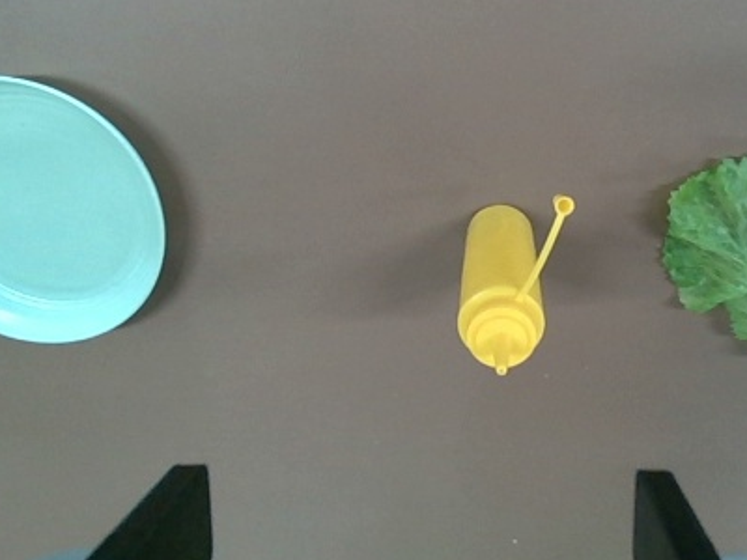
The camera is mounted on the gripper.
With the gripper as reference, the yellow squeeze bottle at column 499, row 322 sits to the right.
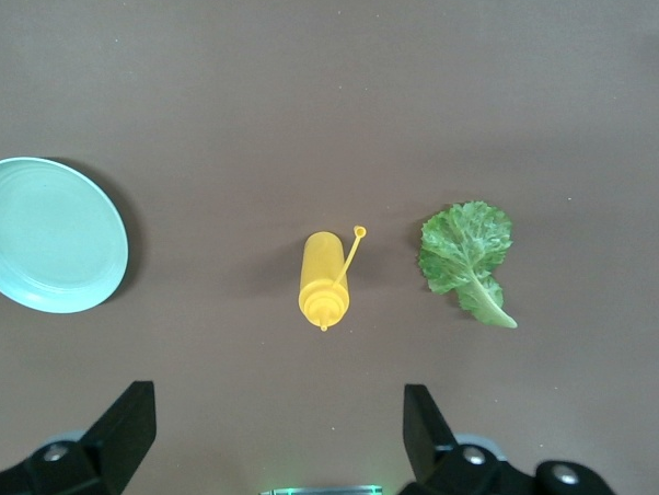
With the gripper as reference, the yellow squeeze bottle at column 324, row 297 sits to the right.
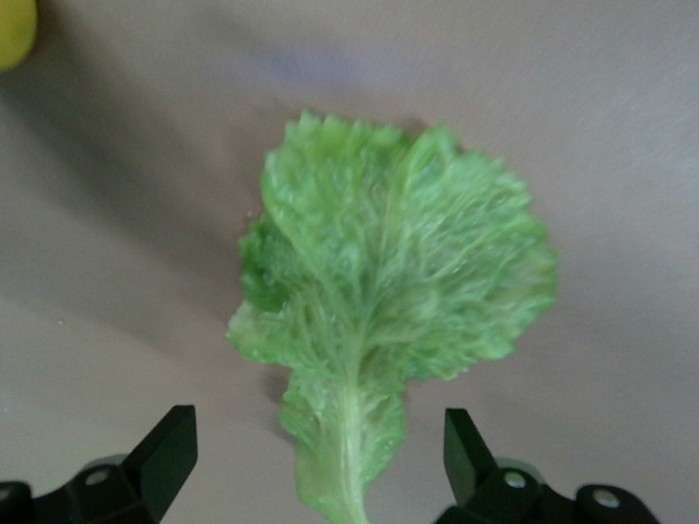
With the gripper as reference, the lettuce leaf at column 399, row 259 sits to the right.
